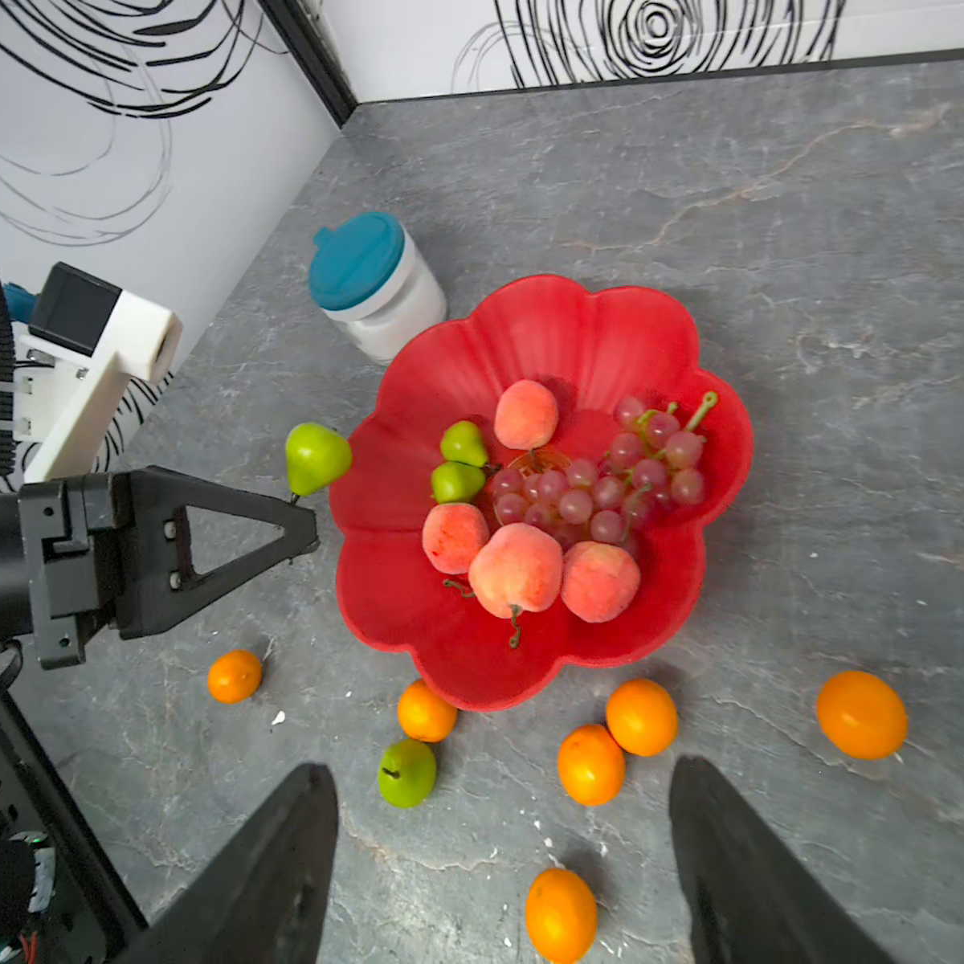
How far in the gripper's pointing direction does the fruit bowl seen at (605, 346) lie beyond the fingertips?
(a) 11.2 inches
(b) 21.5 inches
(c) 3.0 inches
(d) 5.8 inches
a
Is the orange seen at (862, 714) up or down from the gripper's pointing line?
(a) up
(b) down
b
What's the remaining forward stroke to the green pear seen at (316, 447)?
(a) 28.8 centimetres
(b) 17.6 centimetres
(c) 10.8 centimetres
b
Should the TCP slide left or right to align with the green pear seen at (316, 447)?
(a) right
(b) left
b
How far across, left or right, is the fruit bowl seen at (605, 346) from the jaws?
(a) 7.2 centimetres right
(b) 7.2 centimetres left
a
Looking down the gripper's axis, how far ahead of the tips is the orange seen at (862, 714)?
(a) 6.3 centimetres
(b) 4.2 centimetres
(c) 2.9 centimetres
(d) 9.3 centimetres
d
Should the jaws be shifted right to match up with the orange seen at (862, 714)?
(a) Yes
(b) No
a
